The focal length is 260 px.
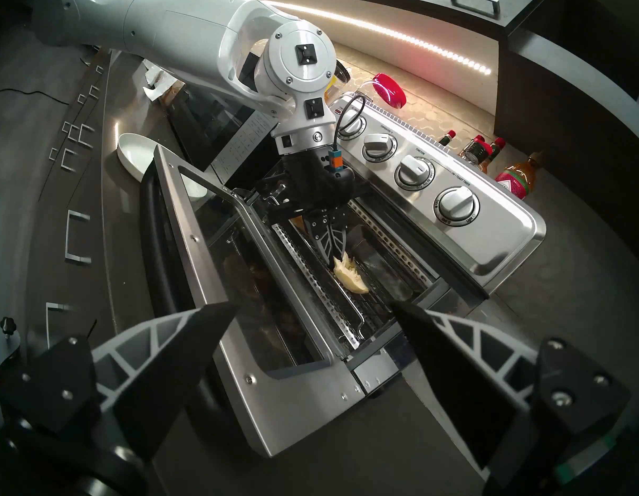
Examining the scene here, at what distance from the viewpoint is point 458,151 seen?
2.175 feet

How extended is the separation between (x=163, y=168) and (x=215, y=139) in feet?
0.911

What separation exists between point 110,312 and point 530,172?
66.0 cm

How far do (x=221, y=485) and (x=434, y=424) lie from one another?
0.521m

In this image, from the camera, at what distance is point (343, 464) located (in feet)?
0.881

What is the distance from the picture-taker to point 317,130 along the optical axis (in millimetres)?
274

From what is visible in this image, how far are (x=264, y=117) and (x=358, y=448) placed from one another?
563 mm

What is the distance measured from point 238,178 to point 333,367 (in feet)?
1.253

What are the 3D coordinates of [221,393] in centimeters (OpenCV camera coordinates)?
(-7.4, 11.1, 18.4)

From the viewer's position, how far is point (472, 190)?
286mm

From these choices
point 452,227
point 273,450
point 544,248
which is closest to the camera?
point 273,450

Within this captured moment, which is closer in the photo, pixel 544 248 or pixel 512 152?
pixel 544 248

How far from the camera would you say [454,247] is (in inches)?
11.15

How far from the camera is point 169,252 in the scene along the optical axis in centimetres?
27.2

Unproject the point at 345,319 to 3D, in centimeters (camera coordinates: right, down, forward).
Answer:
(3.5, 9.6, 34.4)

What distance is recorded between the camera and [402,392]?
51.7 cm

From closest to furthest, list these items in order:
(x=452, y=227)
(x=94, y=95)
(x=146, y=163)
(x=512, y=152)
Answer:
(x=452, y=227), (x=146, y=163), (x=512, y=152), (x=94, y=95)

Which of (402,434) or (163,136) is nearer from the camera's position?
(402,434)

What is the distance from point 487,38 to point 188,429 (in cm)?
73.1

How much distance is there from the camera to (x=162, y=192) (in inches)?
11.27

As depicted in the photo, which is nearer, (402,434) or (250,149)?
(402,434)

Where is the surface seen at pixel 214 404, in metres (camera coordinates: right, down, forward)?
(-0.083, 0.125, 0.192)

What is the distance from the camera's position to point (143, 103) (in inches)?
25.76
